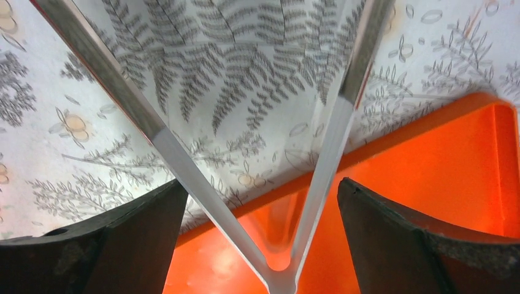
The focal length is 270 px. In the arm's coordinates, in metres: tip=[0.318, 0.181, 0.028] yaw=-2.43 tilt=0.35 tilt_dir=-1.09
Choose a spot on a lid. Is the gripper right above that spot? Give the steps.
Lid: pixel (429, 153)
Going straight down, the gripper lands at: (258, 158)
Error right in the picture ≈ 0.118 m
Error up in the picture ≈ -0.003 m
Picture right, in the arm's axes = (cos(yaw), sin(yaw)) = (cos(-2.43), sin(-2.43)) = (-0.757, -0.653)
Picture up, in the arm's axes = (-sin(yaw), cos(yaw)) = (0.653, -0.757)
Move = error right × picture right + error up × picture up = 0.118 × (-0.757, -0.653) + (-0.003) × (0.653, -0.757) = (-0.091, -0.075) m
Target = tip + move = (0.318, 0.181) + (-0.091, -0.075) = (0.227, 0.106) m
Length of the move = √((-0.091)² + (-0.075)²) = 0.118 m
Lined up (within 0.02 m)? 0.118 ≥ 0.02, so no
